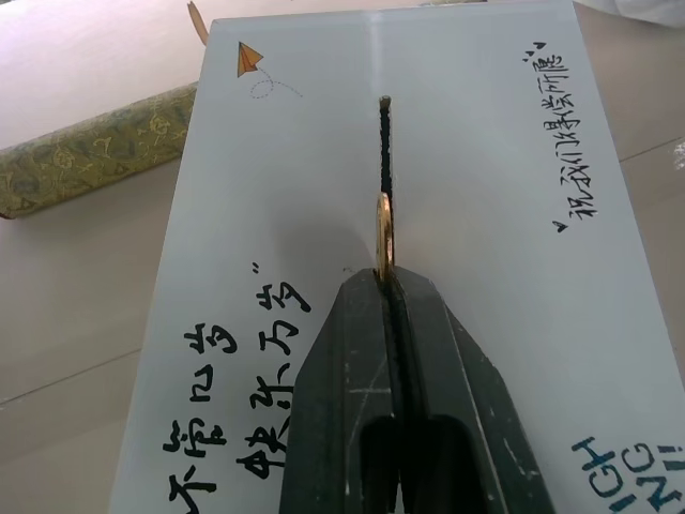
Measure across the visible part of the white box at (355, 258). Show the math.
Physical span ≈ 12.0 cm
Opposite edges: (163, 258), (644, 258)
Span in pixels = 644 - 163 = 481 px
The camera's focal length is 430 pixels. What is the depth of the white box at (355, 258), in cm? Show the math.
Depth = focal length × physical span / span in pixels = 430 × 12.0 / 481 = 10.7 cm
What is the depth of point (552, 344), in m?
0.096
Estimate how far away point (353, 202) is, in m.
0.112
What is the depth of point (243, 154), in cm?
12.2
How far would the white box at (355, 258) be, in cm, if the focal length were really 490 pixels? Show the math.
Depth = focal length × physical span / span in pixels = 490 × 12.0 / 481 = 12.2 cm
